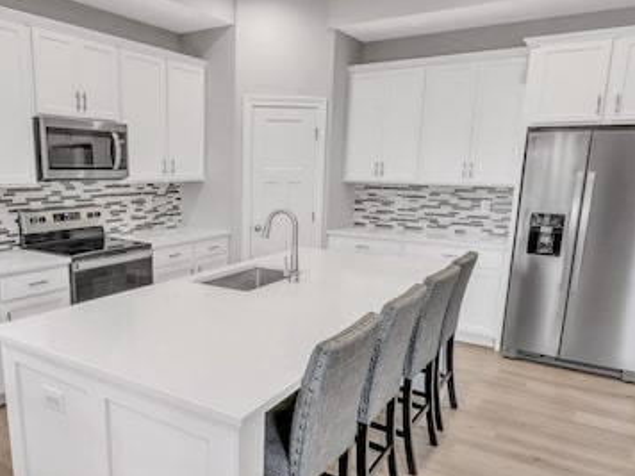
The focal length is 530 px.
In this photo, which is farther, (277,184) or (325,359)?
(277,184)

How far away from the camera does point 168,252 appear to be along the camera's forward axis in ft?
13.3

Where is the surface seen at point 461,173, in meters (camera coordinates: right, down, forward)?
(1.16, -0.52, 4.71)

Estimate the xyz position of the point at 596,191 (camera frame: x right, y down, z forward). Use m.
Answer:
(1.88, -0.30, 3.99)

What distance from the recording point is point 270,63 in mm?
4647

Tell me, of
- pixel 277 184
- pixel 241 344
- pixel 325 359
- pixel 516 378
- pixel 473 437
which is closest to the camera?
pixel 325 359

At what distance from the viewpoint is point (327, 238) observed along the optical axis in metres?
4.96

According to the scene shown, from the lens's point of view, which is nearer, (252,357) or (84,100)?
(252,357)

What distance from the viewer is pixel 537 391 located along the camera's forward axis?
3771 millimetres

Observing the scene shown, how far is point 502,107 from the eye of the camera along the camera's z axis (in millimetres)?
4539

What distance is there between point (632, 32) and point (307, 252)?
2572mm

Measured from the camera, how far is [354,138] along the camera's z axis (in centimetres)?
506

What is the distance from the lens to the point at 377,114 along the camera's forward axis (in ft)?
16.3

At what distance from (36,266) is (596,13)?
442 centimetres

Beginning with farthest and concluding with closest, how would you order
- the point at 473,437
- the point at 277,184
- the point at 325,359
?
the point at 277,184 → the point at 473,437 → the point at 325,359

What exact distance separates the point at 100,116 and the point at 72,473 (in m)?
2.70

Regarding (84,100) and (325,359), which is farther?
(84,100)

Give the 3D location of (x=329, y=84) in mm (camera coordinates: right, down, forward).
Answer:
(62, -1325, 4782)

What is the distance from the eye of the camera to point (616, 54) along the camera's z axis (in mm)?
3976

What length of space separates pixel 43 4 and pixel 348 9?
94.8 inches

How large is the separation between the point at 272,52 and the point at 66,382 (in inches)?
145

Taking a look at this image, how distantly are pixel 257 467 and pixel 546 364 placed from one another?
3.44m

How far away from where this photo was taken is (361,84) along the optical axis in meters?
5.00
